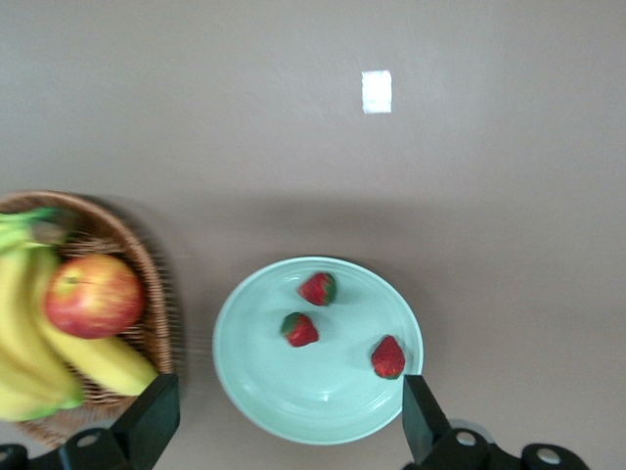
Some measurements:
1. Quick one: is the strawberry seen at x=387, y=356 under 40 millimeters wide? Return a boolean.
True
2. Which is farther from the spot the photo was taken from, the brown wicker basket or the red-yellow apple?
The brown wicker basket.
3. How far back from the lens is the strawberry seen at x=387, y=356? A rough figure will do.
Approximately 352 millimeters.
